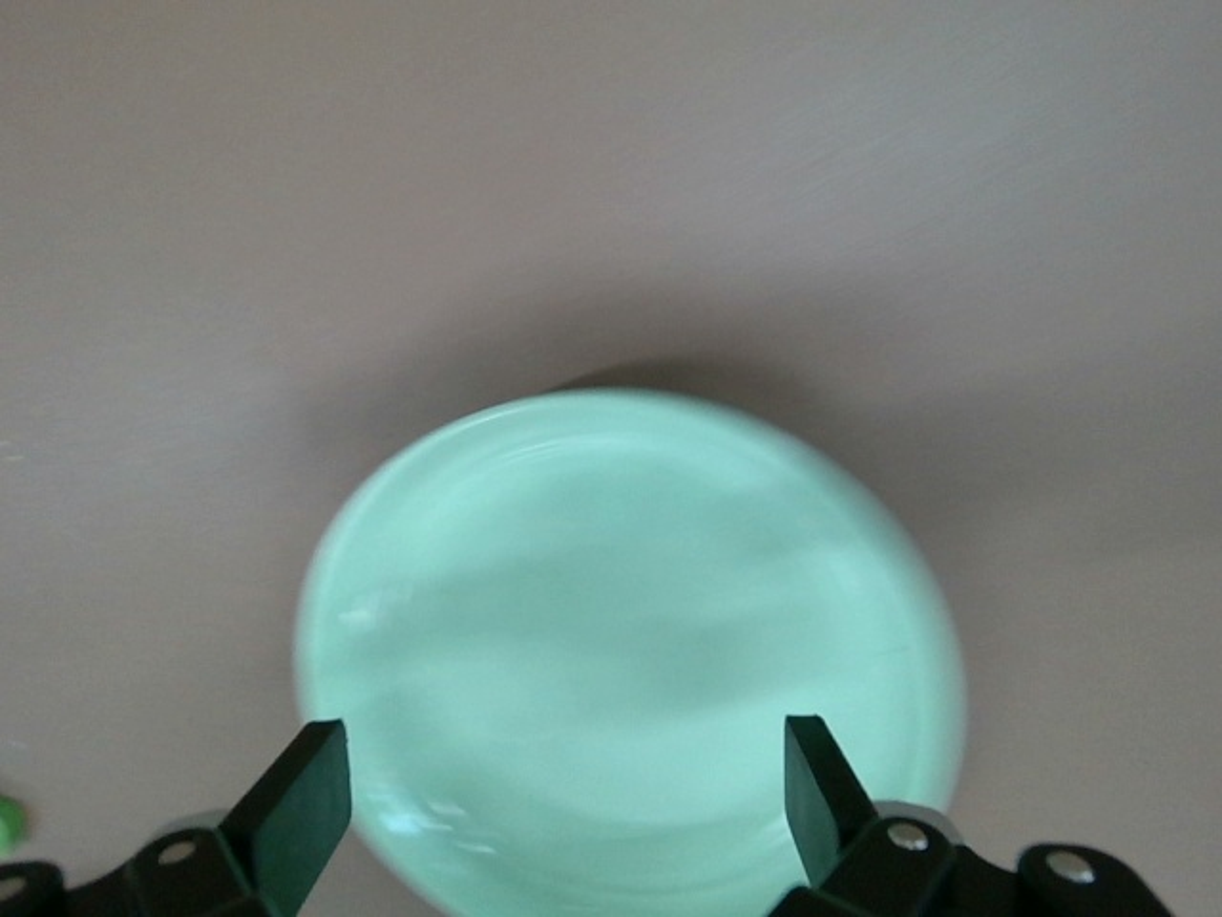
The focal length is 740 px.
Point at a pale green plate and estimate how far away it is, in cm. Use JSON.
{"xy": [575, 610], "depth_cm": 24.4}
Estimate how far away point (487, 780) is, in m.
0.264
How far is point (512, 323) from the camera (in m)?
0.227
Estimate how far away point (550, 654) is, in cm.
25.0
